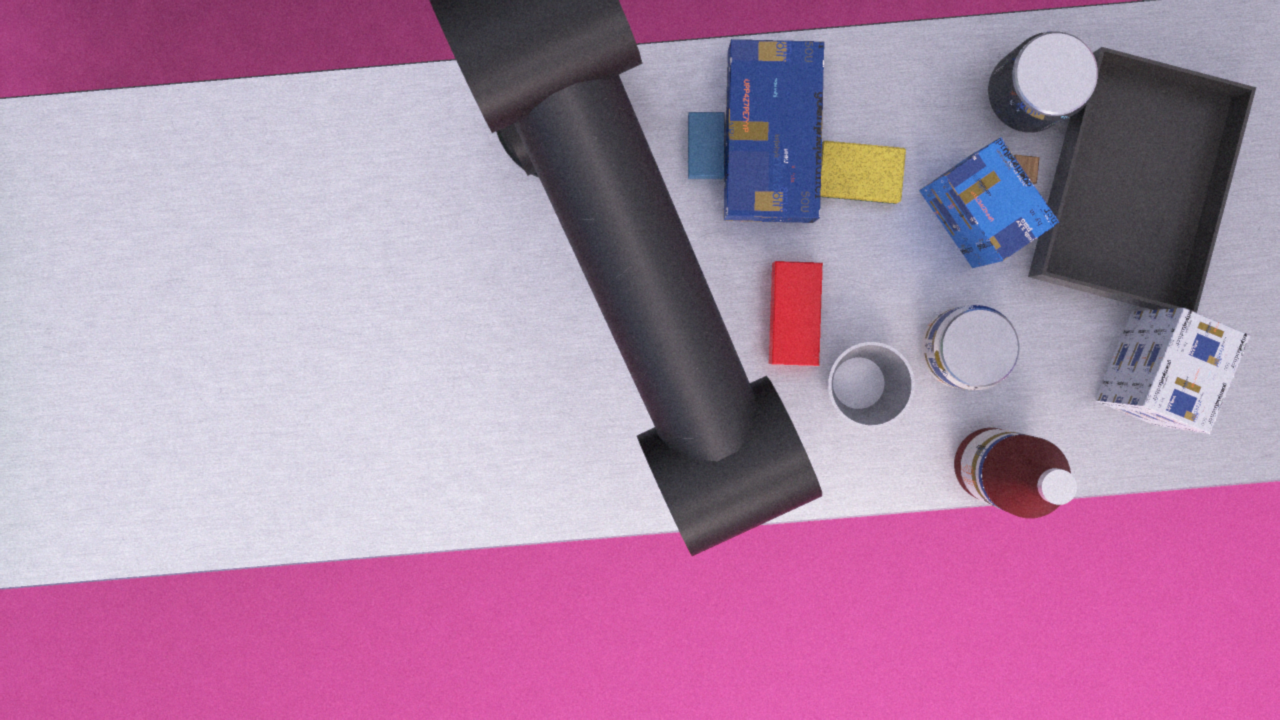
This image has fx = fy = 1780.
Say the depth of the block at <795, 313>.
~5.9 feet.
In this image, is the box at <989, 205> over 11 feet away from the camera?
No.
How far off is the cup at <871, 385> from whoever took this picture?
~6.0 feet.
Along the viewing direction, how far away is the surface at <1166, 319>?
~5.6 feet.
